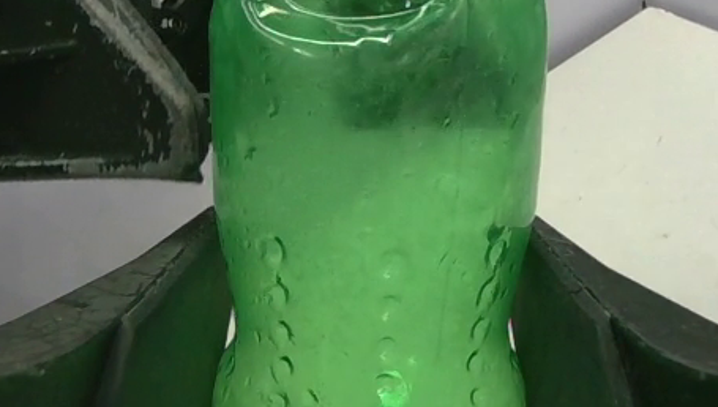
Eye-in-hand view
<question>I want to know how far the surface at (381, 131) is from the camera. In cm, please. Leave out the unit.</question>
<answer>10.2</answer>
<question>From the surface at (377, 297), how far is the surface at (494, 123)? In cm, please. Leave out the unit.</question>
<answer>3.3</answer>
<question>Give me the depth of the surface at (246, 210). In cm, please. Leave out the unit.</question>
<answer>11.4</answer>
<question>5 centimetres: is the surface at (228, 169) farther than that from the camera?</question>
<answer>Yes</answer>
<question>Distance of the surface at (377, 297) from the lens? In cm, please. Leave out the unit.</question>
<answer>11.2</answer>
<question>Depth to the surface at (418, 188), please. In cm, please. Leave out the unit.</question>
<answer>10.6</answer>
